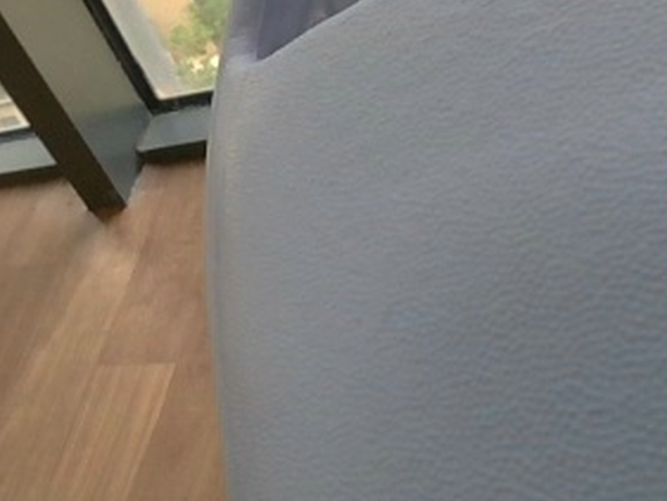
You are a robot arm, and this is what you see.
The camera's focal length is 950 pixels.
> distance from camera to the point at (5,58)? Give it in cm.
112.4 centimetres.
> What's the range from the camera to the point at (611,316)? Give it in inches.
Depth: 2.7 inches.
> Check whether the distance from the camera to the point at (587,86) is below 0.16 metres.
yep
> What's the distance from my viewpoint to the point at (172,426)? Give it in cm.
It's roughly 91.5 centimetres from the lens.
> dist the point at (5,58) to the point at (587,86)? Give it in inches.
Approximately 45.3 inches.
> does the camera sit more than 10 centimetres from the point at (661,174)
nope
